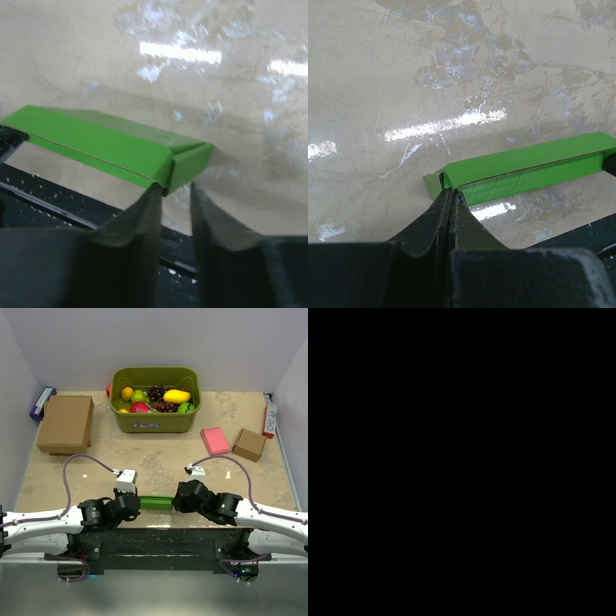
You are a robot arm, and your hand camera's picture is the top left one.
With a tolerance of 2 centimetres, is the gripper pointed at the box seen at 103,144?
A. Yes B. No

B. No

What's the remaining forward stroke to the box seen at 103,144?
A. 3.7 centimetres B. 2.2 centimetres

B. 2.2 centimetres

